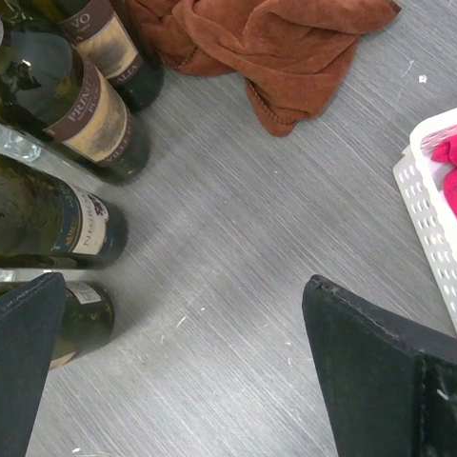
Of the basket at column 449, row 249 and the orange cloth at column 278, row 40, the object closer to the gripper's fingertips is the basket.
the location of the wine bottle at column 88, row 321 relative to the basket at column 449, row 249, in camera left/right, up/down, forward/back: 29 cm left, 6 cm down and 4 cm forward
